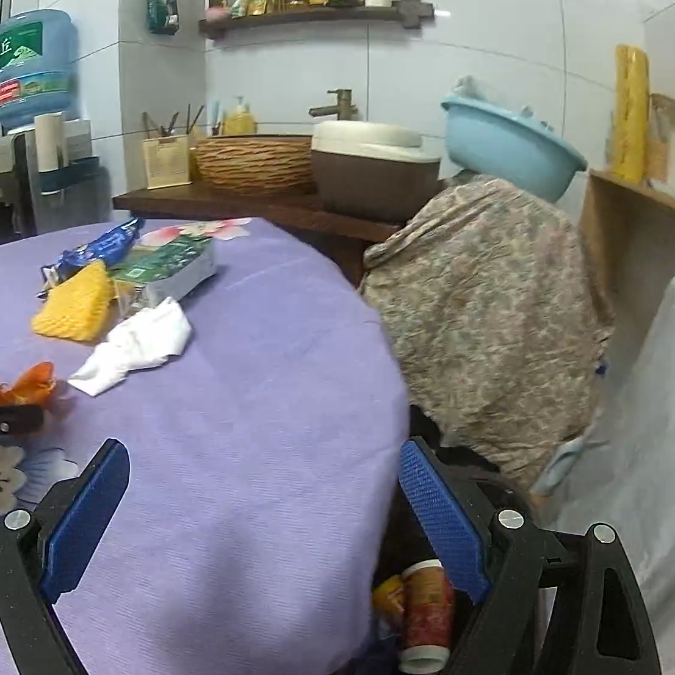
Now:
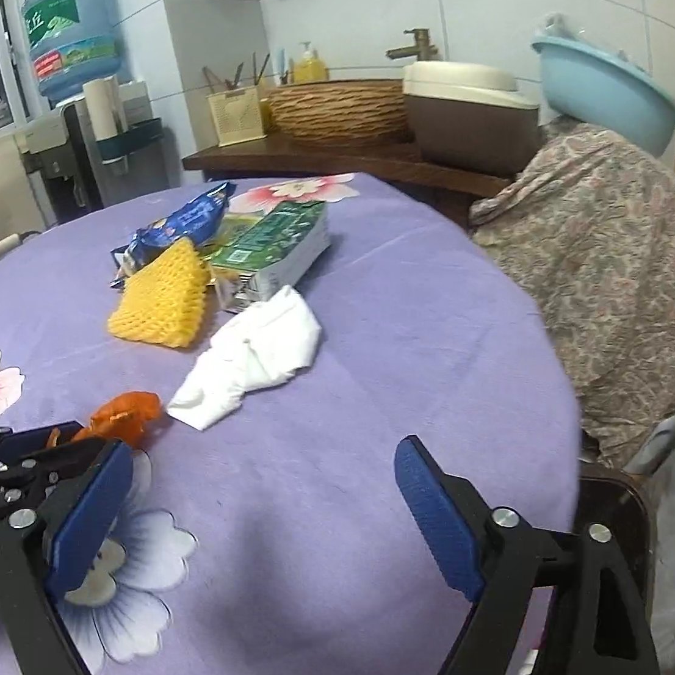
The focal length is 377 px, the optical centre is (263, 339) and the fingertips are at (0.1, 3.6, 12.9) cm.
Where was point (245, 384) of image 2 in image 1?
[128, 364]
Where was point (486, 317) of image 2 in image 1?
[326, 323]
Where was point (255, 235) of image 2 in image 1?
[151, 259]
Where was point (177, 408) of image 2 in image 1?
[77, 379]
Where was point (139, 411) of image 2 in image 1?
[47, 379]
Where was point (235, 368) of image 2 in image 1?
[122, 352]
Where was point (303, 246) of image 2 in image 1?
[188, 269]
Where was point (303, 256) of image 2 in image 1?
[188, 278]
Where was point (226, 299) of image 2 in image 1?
[125, 309]
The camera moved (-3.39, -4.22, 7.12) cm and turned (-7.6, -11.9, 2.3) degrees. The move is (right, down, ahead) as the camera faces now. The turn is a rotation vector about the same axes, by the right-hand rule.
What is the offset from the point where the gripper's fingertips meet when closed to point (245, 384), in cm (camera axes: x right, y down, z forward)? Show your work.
Match in image 1: (128, 364)
Lens distortion: small
Without the rotation = (128, 364) rotated by (7.6, 11.9, -2.3) degrees = (212, 317)
Shift in y = 317 - 384 = -67 px
Pixels from centre = 317 - 339 = -22 px
Depth = (focal length · move down - pixels from centre · move ahead) / shift = (377 · (-4.22) - (-22) · 7.12) / (-67) = (-1590.94 - (-156.64)) / (-67) = -1434.3 / (-67) = 21.4 cm
Right of the camera = (x - centre x) · depth / focal length = (245 - 263) · 21.4 / 377 = -1.0 cm
Down from the camera = (y - centre y) · depth / focal length = (384 - 339) · 21.4 / 377 = 2.6 cm
From the fingertips = (right, down, depth) - fingertips = (-1.0, 2.6, 21.4) - (0.1, 3.6, 12.9) = (-1.1, -1.0, 8.5) cm
Between the fingers? no
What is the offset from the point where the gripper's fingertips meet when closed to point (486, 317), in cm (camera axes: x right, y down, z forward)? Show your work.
Match in image 1: (326, 323)
Lens distortion: too large to triangulate
Depth by eye ≈ 22.2 cm
Right of the camera ≈ 15.1 cm
Down from the camera ≈ -1.5 cm
From the fingertips = (right, down, depth) - fingertips = (15.1, -1.5, 22.2) - (0.1, 3.6, 12.9) = (15.0, -5.1, 9.3) cm
Between the fingers? no
